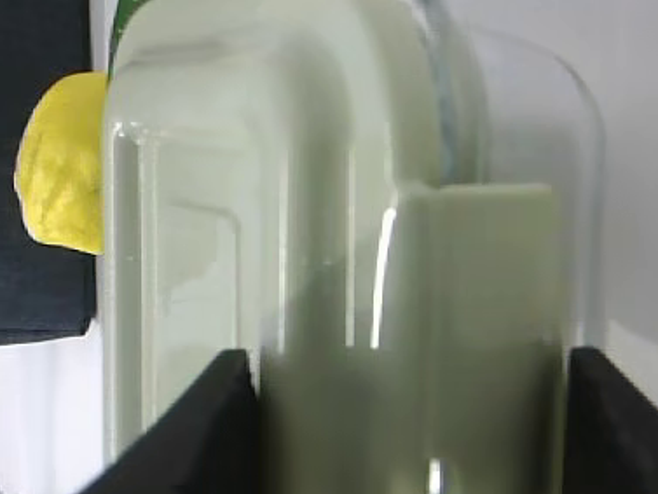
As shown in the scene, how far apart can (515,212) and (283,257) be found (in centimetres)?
2.7

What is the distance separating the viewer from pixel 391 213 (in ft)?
0.30

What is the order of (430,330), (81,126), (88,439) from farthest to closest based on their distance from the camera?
(88,439) > (81,126) > (430,330)

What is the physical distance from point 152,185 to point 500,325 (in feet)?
0.21

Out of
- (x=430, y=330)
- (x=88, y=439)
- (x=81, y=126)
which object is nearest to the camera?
(x=430, y=330)

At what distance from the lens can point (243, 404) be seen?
0.356 feet

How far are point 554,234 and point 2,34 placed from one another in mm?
297

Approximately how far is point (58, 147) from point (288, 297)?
0.19 metres

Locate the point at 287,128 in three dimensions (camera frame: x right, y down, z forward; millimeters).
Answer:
(-5, -14, 98)

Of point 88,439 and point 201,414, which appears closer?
point 201,414

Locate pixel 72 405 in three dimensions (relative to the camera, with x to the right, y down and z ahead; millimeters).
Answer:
(-118, 73, 415)

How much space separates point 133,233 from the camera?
0.468 feet

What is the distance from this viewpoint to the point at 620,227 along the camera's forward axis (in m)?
0.14

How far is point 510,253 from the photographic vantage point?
95 mm

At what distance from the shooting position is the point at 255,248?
0.11 metres

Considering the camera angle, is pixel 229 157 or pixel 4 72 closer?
pixel 229 157

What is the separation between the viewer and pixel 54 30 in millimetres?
352

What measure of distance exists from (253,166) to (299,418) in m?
0.03

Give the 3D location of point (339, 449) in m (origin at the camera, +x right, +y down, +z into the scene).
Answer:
(0.001, 0.023, 0.098)

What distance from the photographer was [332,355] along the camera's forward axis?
0.10 m

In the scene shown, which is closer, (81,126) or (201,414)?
(201,414)

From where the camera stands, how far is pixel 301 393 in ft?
0.33
